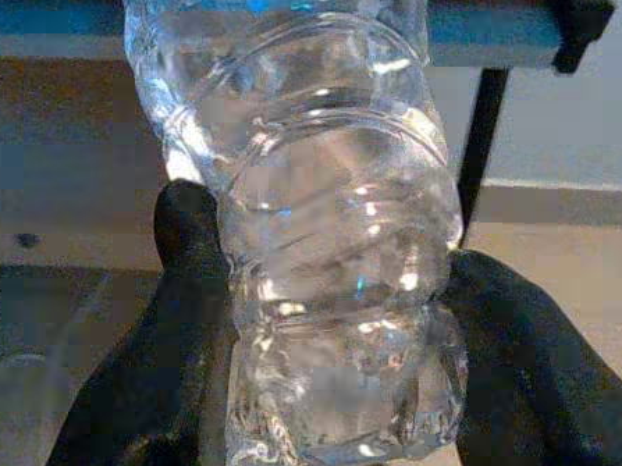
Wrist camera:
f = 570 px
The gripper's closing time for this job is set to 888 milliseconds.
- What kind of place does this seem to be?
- It looks like an indoor space with a pale wall and a tan and grey surface below.
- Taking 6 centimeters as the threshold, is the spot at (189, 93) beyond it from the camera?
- yes
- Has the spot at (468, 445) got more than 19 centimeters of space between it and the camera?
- no
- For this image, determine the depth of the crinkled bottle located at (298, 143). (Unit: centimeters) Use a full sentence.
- As far as I can tell, the crinkled bottle located at (298, 143) is 9.2 centimeters from the camera.
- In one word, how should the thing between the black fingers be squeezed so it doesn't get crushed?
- Gently
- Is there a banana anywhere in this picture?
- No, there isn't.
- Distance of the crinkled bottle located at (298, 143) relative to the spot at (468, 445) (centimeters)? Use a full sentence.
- The distance from the spot at (468, 445) to the crinkled bottle located at (298, 143) is 5.4 centimeters.
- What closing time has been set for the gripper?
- The gripper's closing time is set to 888 milliseconds.
